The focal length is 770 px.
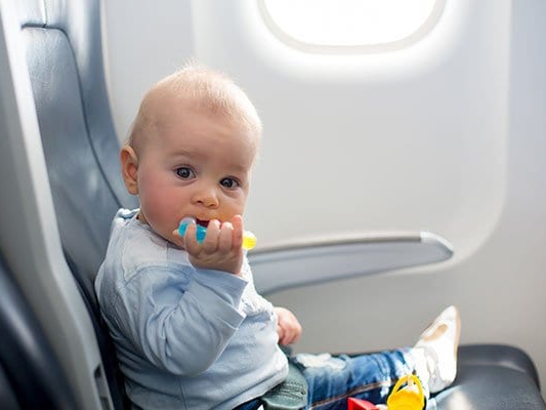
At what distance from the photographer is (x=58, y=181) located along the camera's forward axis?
106 centimetres

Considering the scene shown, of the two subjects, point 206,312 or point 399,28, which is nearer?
point 206,312

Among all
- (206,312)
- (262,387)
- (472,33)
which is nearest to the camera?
(206,312)

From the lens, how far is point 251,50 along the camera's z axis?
153cm

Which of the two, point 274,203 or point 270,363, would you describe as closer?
point 270,363

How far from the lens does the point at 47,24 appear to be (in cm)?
111

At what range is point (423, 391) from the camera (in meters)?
1.23

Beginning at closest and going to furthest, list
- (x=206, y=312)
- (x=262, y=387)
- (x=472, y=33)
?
(x=206, y=312), (x=262, y=387), (x=472, y=33)

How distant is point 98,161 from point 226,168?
1.15 ft

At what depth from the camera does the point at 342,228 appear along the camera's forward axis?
160cm

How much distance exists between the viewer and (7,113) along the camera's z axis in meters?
0.81

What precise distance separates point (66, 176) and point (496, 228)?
35.6 inches

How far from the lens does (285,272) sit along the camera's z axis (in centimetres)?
148

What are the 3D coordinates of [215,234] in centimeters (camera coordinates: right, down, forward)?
(-7, 3, 87)

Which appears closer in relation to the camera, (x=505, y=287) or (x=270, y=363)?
(x=270, y=363)

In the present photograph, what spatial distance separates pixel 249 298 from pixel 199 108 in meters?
0.28

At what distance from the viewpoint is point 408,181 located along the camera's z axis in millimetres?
1586

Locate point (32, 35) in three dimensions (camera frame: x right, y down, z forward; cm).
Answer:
(-33, -23, 104)

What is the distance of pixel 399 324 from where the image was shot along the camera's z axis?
1.64 meters

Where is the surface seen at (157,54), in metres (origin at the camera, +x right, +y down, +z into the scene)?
(-0.23, -0.30, 1.55)

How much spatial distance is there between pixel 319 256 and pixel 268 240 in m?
0.17

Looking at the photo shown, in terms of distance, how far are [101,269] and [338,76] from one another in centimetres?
72

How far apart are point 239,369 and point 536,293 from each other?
2.76 ft
